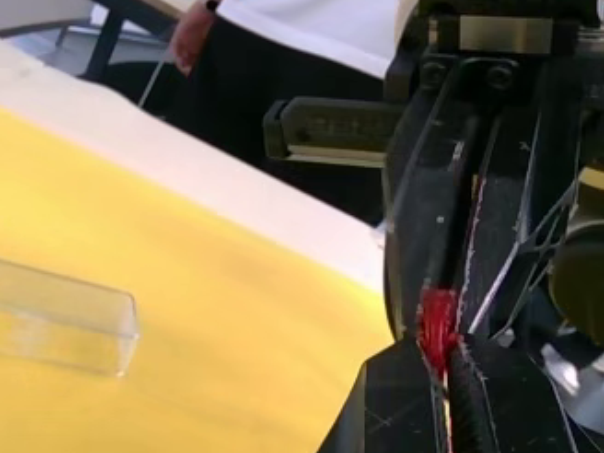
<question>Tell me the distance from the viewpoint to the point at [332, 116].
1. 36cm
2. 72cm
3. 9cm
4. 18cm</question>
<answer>4</answer>
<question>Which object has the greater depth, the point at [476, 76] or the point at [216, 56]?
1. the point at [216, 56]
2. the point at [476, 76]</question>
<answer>1</answer>
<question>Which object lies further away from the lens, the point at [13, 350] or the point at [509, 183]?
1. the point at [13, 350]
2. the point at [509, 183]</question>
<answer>1</answer>
